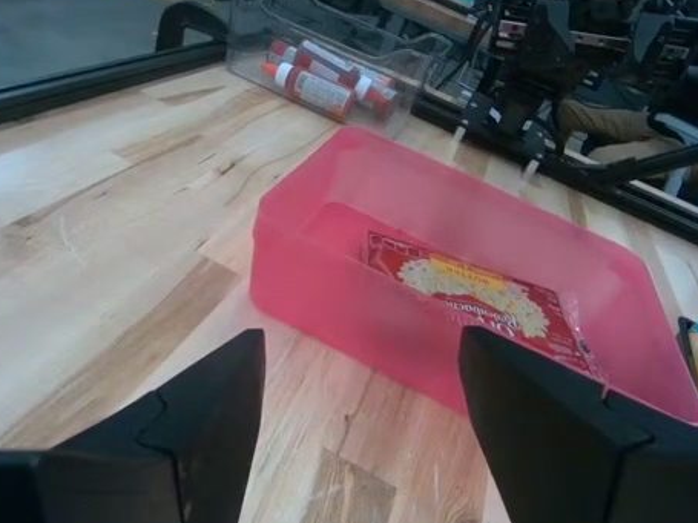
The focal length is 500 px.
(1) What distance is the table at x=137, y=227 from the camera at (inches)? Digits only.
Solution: 12.6
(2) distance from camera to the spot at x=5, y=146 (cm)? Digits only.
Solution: 33.9
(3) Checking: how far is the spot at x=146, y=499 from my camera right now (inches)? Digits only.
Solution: 1.9
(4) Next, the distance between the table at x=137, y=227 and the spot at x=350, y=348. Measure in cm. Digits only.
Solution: 16.1
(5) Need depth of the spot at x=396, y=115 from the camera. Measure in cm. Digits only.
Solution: 63.8
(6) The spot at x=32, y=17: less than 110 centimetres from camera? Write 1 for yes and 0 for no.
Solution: 0
